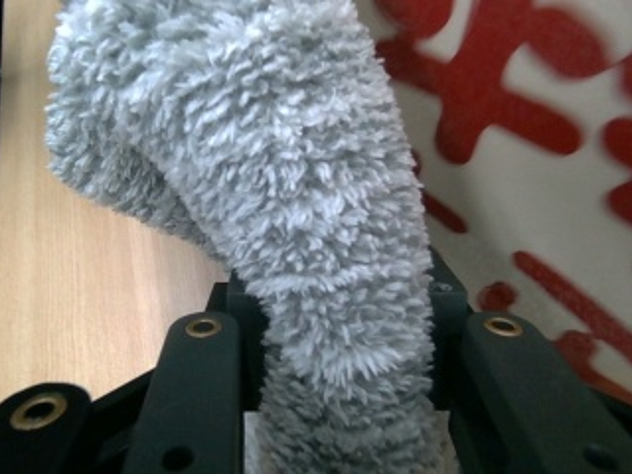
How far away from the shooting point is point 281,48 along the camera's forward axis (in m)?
0.06

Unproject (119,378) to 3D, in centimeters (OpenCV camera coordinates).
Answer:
(-8.1, 5.8, 17.2)

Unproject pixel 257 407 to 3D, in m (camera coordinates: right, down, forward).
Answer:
(-0.011, 0.033, 0.082)

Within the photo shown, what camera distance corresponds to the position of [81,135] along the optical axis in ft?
0.25

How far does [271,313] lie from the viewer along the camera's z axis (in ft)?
0.25

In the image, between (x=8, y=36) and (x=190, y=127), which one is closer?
(x=190, y=127)

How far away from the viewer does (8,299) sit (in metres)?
0.20

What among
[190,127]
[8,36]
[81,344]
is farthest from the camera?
[8,36]

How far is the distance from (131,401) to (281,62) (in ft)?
0.19

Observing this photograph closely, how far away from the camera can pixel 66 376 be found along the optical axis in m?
0.18

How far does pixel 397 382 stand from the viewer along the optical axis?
76 millimetres

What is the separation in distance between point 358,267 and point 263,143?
2.6 centimetres

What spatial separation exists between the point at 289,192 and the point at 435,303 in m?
0.03

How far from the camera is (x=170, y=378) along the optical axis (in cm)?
6.1

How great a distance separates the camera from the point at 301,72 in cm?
6.6

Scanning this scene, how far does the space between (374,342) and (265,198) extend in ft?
0.10

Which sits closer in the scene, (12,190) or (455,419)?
(455,419)
